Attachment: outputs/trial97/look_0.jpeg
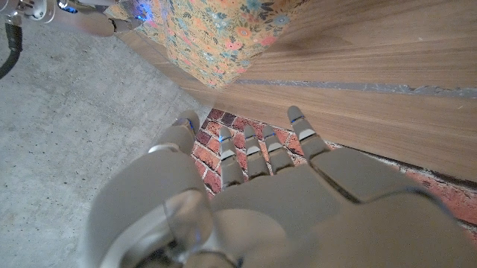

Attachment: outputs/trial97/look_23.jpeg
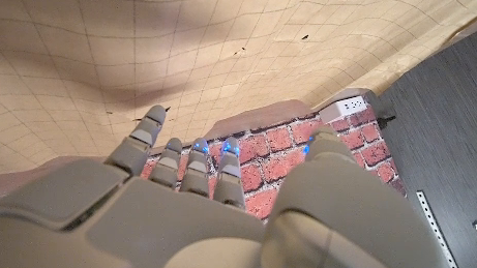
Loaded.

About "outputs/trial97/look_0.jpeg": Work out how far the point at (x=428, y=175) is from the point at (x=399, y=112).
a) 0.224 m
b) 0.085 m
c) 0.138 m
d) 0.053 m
a
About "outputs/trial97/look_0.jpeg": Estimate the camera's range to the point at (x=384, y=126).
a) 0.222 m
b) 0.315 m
b
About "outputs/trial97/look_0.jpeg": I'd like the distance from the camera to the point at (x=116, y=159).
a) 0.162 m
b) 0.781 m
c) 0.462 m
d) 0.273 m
b
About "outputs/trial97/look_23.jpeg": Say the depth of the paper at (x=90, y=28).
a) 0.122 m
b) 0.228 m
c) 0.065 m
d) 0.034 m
a
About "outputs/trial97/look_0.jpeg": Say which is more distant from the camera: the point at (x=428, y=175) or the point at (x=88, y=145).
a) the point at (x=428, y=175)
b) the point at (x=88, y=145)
b
